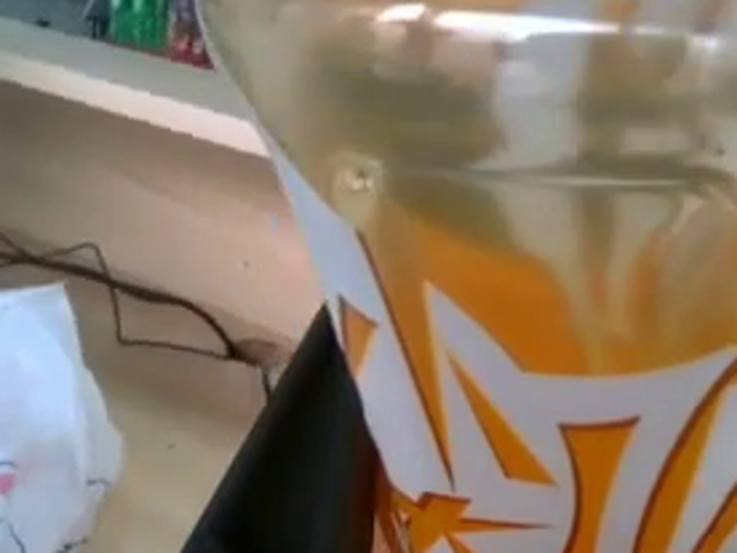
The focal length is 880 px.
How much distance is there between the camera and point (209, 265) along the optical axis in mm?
669

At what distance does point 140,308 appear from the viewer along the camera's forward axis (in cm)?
65.8

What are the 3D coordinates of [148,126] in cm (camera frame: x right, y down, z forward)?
(-15.6, -10.6, 66.4)

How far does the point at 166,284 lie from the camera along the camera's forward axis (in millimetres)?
695

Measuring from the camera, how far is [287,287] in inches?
24.88

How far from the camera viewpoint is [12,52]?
0.635 m

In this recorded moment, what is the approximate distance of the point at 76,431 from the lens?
1.323 feet

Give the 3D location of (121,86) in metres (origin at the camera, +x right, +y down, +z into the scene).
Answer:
(-0.153, -0.118, 0.586)

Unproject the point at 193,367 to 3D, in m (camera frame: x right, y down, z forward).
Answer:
(-0.111, 0.060, 0.582)

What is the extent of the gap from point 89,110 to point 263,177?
162 millimetres

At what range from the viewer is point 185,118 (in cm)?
56.6

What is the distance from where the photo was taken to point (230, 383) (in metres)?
0.565

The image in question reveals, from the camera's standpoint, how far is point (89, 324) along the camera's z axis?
2.065 feet
